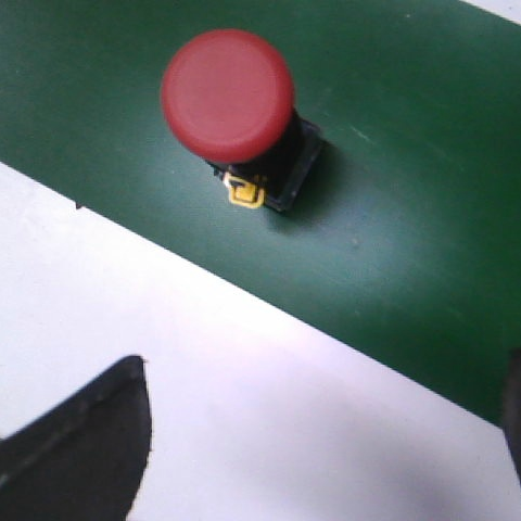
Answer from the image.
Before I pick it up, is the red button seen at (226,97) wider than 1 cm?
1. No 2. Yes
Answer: 2. Yes
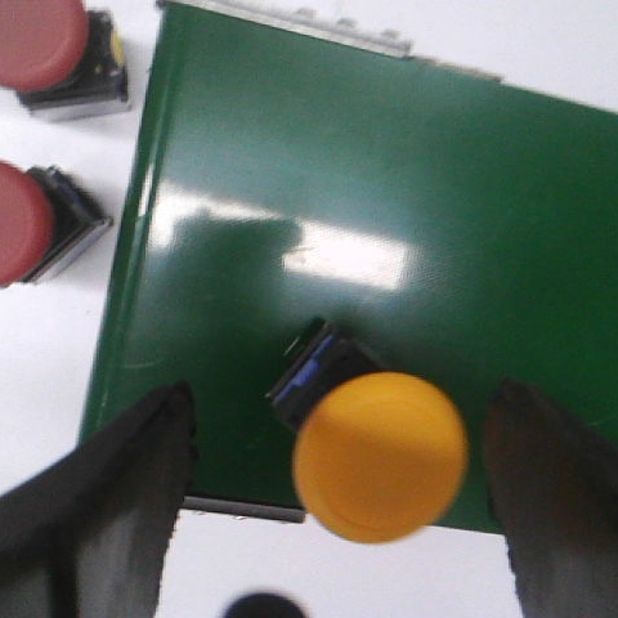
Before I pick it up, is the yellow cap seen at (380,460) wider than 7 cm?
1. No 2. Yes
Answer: 1. No
